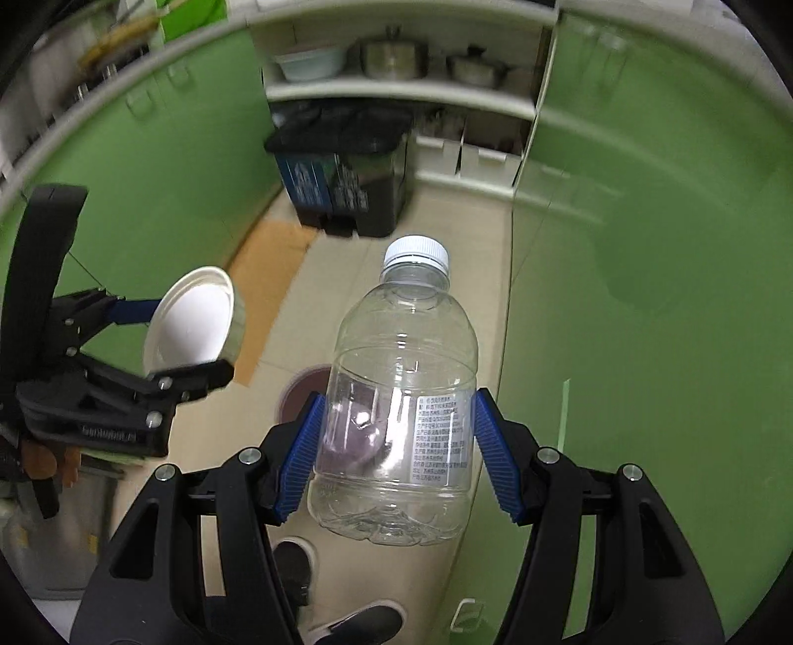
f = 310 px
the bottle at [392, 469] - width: 0.06 m
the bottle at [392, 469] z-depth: 0.09 m
